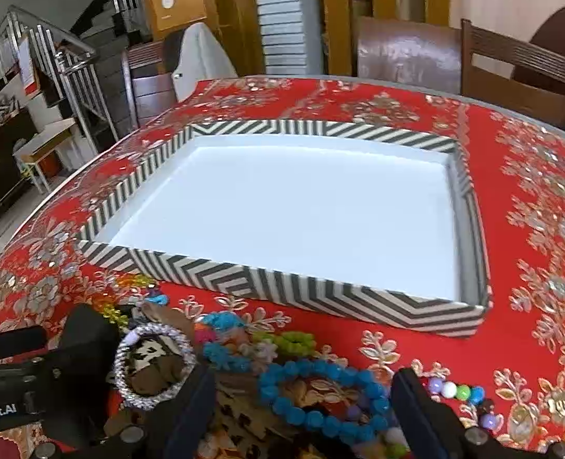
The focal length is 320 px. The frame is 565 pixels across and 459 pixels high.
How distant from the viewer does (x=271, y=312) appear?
8.23 inches

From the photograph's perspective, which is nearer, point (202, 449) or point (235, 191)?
point (202, 449)

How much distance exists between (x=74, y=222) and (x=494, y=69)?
1.165 metres

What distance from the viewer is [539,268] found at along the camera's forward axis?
204 mm

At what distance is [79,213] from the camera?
0.360 meters

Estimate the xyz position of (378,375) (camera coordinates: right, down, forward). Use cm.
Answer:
(5.6, 8.4, 16.4)

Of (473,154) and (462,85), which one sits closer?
(473,154)

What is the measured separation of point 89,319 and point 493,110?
652mm

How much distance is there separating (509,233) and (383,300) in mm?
169

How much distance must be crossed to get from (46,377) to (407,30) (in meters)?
1.134

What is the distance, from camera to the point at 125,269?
0.810ft

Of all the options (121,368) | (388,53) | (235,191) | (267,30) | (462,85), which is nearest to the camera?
(121,368)

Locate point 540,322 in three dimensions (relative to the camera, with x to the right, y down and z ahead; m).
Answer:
(0.187, 0.058, 0.168)

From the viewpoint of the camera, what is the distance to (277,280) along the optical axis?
188mm

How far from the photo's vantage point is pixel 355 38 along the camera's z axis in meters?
0.983

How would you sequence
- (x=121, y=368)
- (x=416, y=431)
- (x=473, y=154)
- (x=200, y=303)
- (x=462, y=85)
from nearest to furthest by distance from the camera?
(x=416, y=431) → (x=121, y=368) → (x=200, y=303) → (x=473, y=154) → (x=462, y=85)

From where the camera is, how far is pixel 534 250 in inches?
8.66

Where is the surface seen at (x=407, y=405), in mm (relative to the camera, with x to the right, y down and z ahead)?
(40, 54, 84)

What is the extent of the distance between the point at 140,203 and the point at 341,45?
1.016 meters

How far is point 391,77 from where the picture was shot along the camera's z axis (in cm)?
94.9

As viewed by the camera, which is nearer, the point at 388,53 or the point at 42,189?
the point at 388,53

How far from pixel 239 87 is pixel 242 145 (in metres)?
0.330

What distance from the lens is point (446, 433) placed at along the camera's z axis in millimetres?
64
